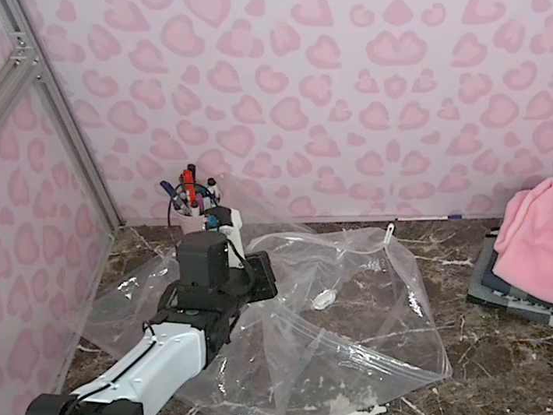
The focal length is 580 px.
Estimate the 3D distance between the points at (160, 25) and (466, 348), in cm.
75.0
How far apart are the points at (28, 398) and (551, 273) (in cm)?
92.0
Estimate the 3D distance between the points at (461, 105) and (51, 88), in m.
0.720
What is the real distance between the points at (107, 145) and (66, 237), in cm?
19.1
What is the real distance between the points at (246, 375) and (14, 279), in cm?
40.9
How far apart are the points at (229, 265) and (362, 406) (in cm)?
35.4
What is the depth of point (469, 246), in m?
1.191
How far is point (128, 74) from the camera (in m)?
1.014
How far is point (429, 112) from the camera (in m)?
1.083
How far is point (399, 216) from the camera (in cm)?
125.4
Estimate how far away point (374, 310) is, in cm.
109.4
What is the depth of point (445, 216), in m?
1.246
